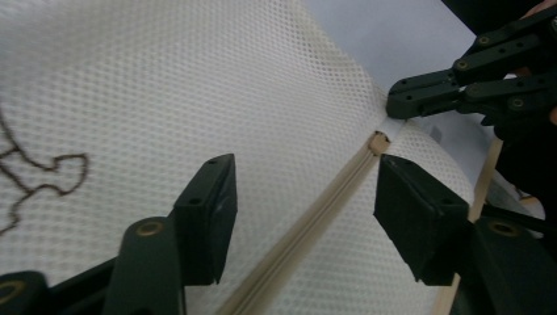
> does the camera sit more than 80 millimeters from the zipper at x=309, y=217
Return a boolean.
true
> does the camera sit more than 30 millimeters from the surface at x=445, y=234
Return a boolean.
true
> does the camera sit more than 70 millimeters from the surface at x=405, y=289
Return a boolean.
true
> does the camera sit more than 200 millimeters from the brown drawn emblem at x=40, y=171
Return a boolean.
false
> does the camera sit more than 340 millimeters from the surface at x=463, y=100
Return a boolean.
false
> does the camera sit more than 290 millimeters from the surface at x=91, y=49
Return a boolean.
false
> in the picture how much farther away the surface at x=455, y=55 is than the surface at x=477, y=246
[mm]
Along the depth axis, the surface at x=455, y=55 lies beyond the surface at x=477, y=246 by 230 millimeters.
